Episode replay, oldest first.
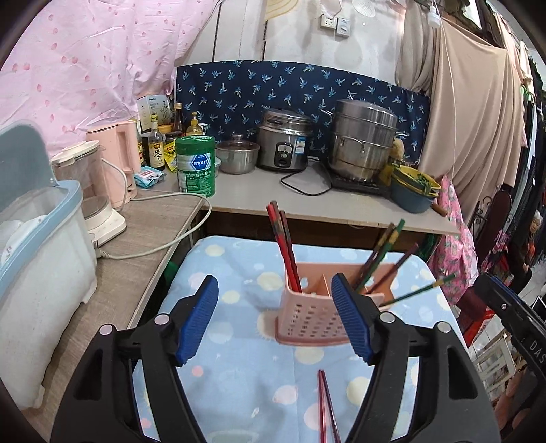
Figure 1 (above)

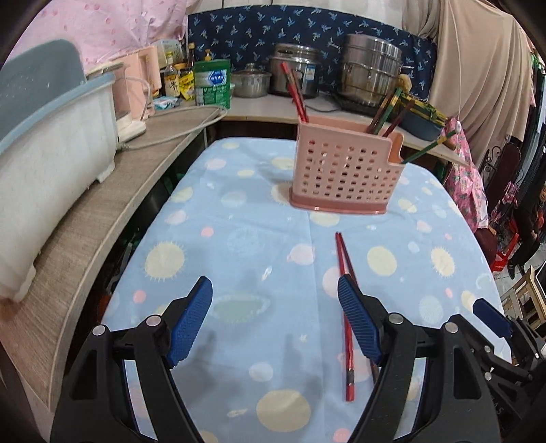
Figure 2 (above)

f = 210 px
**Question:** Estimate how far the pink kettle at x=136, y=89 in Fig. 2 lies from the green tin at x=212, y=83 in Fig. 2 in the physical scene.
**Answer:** Approximately 9.5 inches.

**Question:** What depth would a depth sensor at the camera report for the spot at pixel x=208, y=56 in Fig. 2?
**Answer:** Maybe 29.8 inches.

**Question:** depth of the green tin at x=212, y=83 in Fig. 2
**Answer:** 21.1 inches.

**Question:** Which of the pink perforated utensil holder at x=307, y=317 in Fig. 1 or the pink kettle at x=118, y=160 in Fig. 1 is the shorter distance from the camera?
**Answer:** That would be the pink perforated utensil holder.

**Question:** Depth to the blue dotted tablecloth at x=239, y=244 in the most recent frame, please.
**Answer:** 11.5 inches, roughly.

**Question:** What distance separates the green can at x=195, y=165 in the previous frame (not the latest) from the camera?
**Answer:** Close to 22.2 inches.

